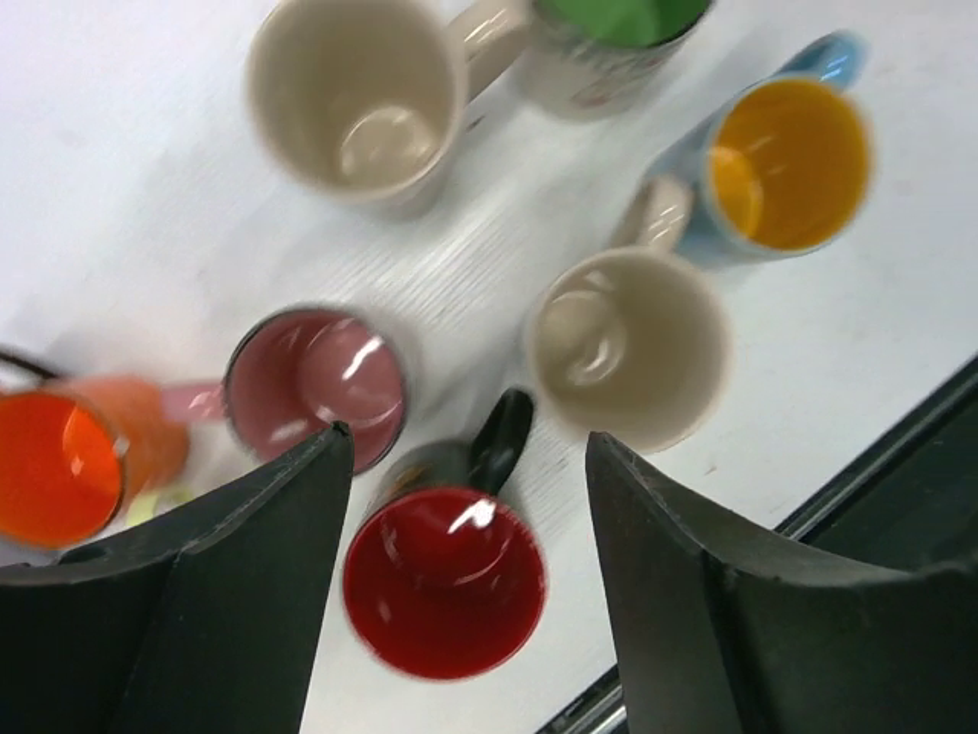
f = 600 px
If the image is rotated 180 degrees, which side of the pink-lined mug seen at (314,366) does the orange mug seen at (86,442) end up on: left or right?
[A] right
[B] left
A

To line up the gripper with the white mug seen at (361,84), which way, left or right, should the gripper be moved in the camera's view?
[A] left
[B] right
A

Suppose the orange mug seen at (86,442) gets flicked horizontally so it leaves the picture as soon as possible. Does it go left or right?
[A] left
[B] right
A

Would a small move of the gripper to the camera's left take it farther from the white mug seen at (361,84)?
[A] yes
[B] no
B

Measuring the gap starting at the gripper and ending at the pink-lined mug seen at (314,366), which direction would the ruler point, from the camera's view, right or left?
[A] right
[B] left
B

